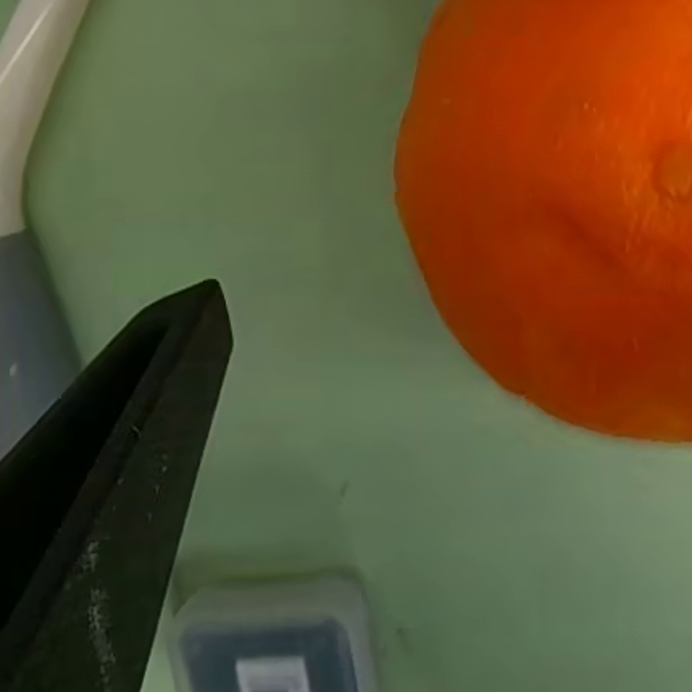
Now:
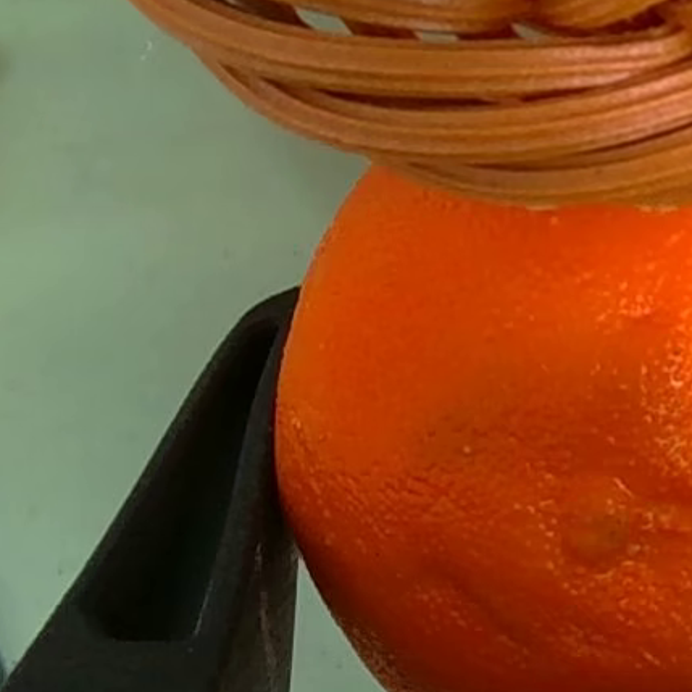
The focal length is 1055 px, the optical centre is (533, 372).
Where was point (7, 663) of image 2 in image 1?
hidden
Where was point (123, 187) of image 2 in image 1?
[237, 28]
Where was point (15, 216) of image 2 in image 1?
[146, 52]
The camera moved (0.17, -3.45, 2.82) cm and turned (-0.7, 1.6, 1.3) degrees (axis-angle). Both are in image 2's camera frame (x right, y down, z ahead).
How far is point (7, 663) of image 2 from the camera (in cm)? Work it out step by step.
In image 1: hidden, so can't triangulate
Depth ≈ 17.5 cm
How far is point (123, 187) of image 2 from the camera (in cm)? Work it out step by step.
In image 1: (237, 28)
Lens distortion: small
Corrected for the turn = (237, 28) rotated by (0.7, -1.6, -1.3) degrees = (196, 18)
Disparity in y = 18 - 187 = -169 px
Pixels from centre = 18 - 372 = -354 px
Depth = (focal length · move down - pixels from centre · move ahead) / disparity = (1055 · (-3.45) - (-354) · 2.82) / (-169) = (-3639.75 - (-998.28)) / (-169) = -2641.47 / (-169) = 15.6 cm
